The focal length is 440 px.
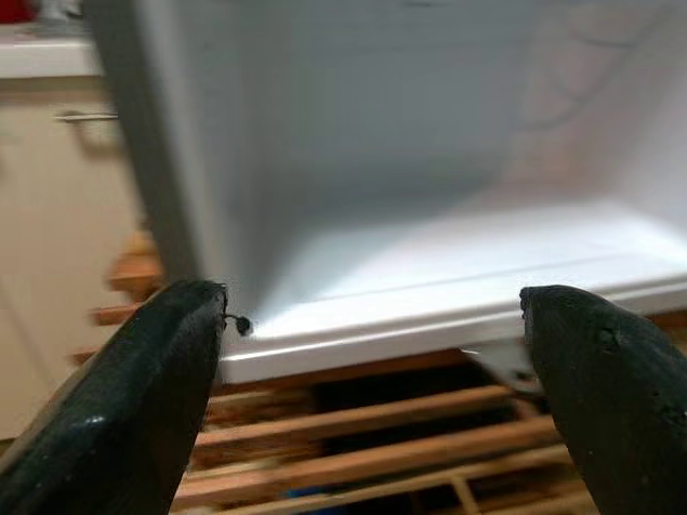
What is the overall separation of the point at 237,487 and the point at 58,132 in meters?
0.56

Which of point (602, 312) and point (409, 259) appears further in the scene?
point (409, 259)

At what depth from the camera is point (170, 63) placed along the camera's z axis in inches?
7.37

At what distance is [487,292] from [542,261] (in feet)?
0.23

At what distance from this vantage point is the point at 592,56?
390 mm

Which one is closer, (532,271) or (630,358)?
(630,358)

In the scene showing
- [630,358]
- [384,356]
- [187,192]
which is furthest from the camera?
[384,356]

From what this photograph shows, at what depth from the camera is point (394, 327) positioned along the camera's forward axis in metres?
0.29

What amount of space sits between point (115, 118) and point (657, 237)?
393 mm

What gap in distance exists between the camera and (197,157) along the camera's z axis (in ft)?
0.71

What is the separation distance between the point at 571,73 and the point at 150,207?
39.6cm

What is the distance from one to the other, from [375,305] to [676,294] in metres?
0.22

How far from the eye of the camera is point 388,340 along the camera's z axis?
0.28m

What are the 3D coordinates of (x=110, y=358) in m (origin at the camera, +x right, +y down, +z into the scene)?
(-0.034, 0.015, 0.064)

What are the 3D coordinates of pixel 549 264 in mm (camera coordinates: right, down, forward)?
(160, 6, 341)

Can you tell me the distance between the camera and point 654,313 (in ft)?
1.06

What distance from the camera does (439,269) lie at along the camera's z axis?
33.7 centimetres

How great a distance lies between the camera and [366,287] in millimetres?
318

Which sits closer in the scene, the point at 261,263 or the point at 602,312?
the point at 602,312

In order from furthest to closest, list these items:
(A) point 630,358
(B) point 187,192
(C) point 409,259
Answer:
(C) point 409,259 > (B) point 187,192 > (A) point 630,358

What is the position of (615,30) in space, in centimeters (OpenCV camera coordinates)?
(23.0, -19.2, 36.8)

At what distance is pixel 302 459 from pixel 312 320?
0.270 feet

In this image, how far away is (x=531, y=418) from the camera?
0.881 feet
